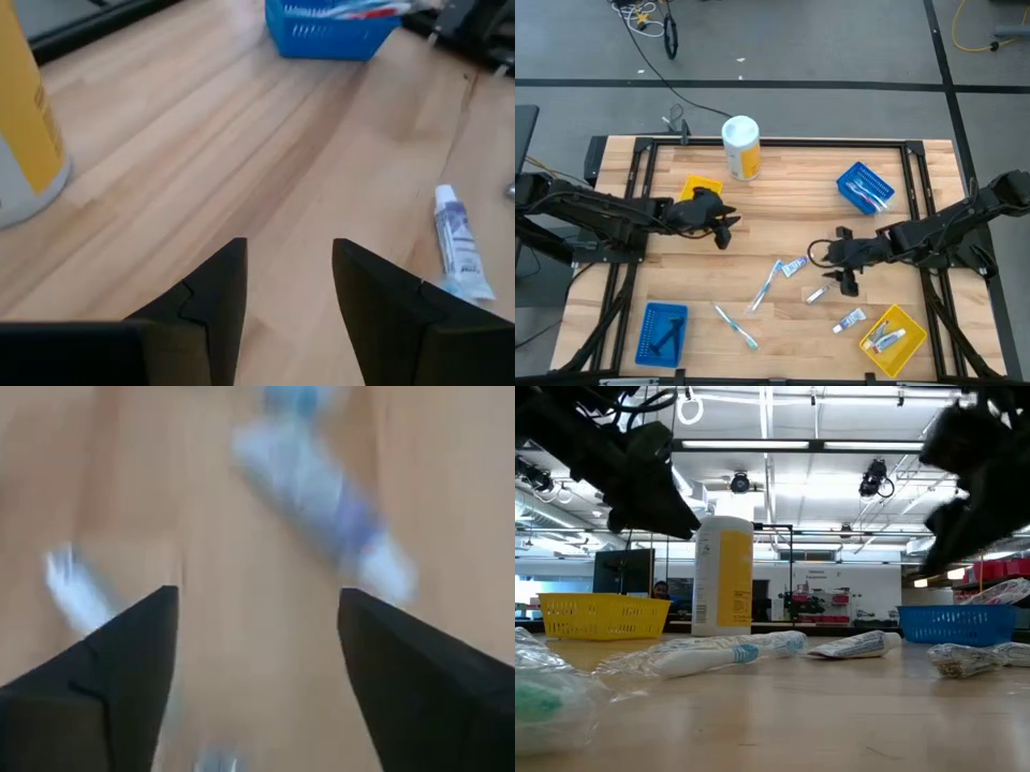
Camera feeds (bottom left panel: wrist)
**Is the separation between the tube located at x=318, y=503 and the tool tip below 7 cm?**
No.

